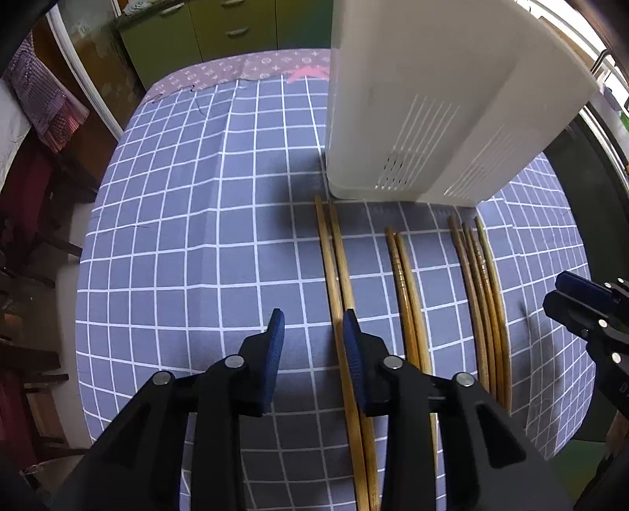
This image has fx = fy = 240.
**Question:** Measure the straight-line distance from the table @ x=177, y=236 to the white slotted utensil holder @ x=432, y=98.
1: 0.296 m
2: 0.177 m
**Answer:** 2

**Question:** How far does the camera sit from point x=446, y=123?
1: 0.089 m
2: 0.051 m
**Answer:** 1

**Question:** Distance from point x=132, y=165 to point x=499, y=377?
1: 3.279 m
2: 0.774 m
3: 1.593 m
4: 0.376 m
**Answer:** 4

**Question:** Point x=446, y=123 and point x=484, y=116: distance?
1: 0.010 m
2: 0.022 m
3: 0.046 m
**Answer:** 2

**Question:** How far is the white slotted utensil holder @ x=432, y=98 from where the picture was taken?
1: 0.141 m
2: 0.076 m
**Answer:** 2

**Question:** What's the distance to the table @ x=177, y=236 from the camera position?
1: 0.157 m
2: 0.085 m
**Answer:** 1

